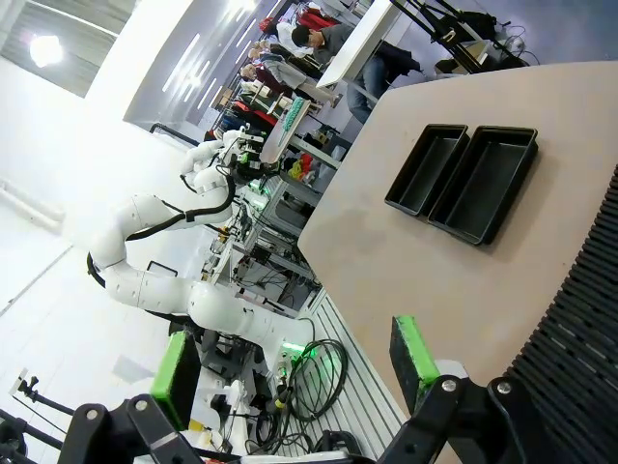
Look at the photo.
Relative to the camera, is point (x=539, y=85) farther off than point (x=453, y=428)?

yes

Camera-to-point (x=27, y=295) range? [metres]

2.77

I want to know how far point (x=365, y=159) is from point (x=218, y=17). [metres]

5.63

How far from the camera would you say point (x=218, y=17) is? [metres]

4.96

